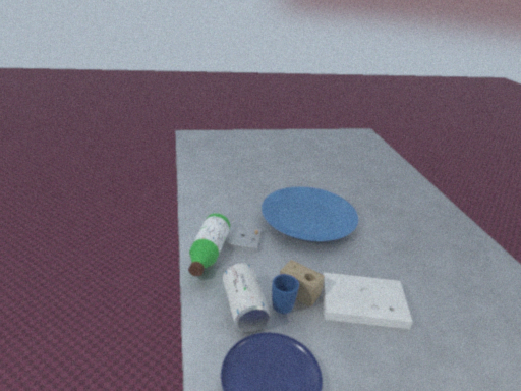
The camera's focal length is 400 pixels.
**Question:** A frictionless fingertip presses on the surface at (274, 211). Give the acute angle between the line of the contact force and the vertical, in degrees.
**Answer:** around 22°

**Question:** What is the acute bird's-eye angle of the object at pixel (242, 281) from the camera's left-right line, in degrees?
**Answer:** around 75°

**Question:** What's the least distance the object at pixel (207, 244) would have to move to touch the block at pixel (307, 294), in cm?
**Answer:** around 14.2 cm

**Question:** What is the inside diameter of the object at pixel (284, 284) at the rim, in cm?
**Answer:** around 4.5 cm

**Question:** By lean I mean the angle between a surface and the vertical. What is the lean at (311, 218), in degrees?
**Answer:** around 90°

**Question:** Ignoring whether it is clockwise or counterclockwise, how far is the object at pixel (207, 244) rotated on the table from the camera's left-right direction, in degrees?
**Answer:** around 80°

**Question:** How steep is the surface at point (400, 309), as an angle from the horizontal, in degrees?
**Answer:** around 0°

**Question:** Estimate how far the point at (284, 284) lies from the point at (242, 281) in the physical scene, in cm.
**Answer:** around 9.2 cm

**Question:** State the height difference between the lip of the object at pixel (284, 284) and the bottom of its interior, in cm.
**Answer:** around 5.8 cm

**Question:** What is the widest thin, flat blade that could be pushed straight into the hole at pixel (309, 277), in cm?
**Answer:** around 2.2 cm

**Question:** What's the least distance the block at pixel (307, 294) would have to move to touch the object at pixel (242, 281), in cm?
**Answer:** around 4.6 cm

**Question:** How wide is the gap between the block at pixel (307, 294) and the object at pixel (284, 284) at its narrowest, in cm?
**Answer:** around 0.7 cm

